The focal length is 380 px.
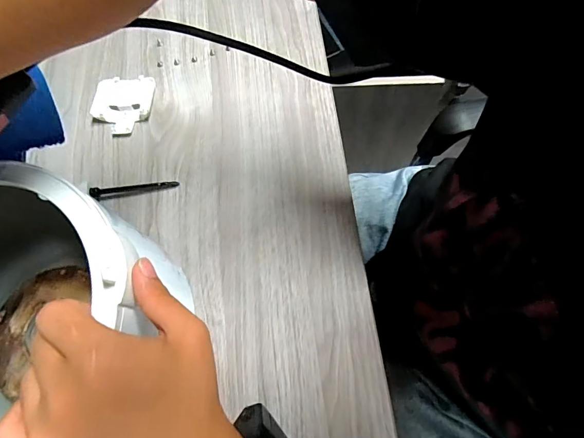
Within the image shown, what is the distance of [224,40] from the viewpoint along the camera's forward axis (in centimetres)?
23.0

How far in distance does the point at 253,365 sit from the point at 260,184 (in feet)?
0.627

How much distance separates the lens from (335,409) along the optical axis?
1.116ft

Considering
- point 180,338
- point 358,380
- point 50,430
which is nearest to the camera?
point 50,430

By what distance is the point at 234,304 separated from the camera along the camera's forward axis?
380 mm

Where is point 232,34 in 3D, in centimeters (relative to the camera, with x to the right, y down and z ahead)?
(-7.8, -24.0, 48.9)

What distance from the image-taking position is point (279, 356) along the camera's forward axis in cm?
36.2

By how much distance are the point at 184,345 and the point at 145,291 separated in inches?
1.60

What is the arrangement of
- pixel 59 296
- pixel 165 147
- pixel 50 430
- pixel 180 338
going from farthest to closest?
pixel 165 147 > pixel 59 296 > pixel 180 338 > pixel 50 430

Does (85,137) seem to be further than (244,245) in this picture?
Yes

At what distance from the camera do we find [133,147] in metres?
0.451

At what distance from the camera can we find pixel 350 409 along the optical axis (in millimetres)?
340

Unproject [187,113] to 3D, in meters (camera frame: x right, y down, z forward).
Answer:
(-0.129, -0.131, 0.465)

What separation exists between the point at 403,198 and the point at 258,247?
267 mm

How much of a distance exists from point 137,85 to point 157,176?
0.447ft

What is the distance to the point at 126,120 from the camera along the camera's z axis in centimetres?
46.2

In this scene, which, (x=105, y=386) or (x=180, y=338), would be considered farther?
(x=180, y=338)

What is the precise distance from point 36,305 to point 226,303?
16.3 centimetres

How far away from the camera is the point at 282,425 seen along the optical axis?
1.098ft

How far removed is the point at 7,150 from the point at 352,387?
0.333 meters

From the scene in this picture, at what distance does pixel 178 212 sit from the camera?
1.383ft

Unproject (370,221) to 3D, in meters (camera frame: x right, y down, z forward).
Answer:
(0.117, 0.004, 0.556)
